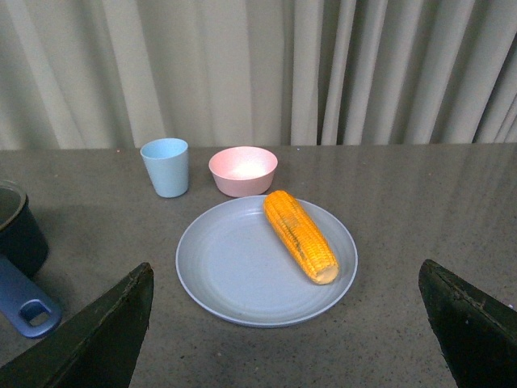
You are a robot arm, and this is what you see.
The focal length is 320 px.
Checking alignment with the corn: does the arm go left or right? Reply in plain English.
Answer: To center on the corn, the arm must translate right.
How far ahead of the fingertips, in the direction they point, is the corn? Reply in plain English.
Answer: Moving straight along its axis, the tool tip reaches the level of the corn after 0.274m.
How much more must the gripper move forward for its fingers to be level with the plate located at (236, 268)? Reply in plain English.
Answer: Moving straight along its axis, the tool tip reaches the level of the plate after 0.234m.
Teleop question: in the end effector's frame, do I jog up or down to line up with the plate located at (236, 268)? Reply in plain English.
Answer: In the gripper's frame, the vertical direction toward the plate located at (236, 268) is down.
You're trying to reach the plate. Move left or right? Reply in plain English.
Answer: Relative to the end effector, the plate falls on the left.
